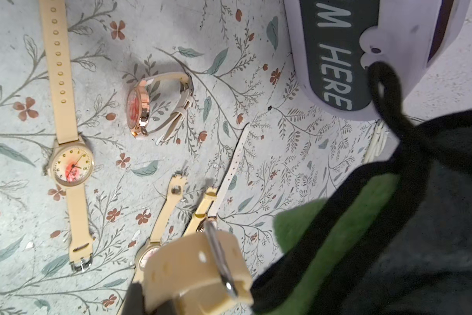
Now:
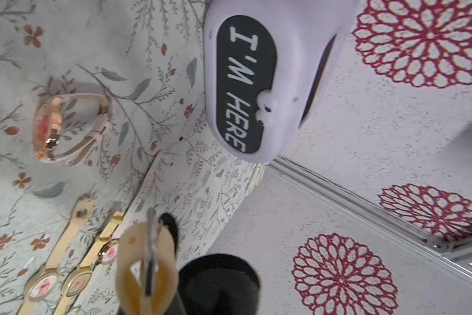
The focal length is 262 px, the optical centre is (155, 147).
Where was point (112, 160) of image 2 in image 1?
[199, 137]
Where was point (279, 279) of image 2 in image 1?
hidden
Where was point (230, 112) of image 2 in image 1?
[326, 67]
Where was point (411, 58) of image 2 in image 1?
out of view
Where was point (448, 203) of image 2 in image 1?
out of view
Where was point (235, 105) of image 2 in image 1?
[331, 57]
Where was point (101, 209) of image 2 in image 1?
[194, 186]
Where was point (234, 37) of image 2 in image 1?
out of view
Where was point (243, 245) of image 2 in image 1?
hidden
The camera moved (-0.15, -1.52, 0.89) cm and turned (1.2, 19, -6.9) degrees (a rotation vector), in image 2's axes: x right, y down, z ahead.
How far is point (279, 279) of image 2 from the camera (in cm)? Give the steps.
In image 1: hidden, so can't triangulate
Estimated depth ≈ 67.5 cm
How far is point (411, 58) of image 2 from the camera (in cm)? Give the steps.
In image 1: out of view, so can't triangulate
Estimated depth ≈ 37.1 cm
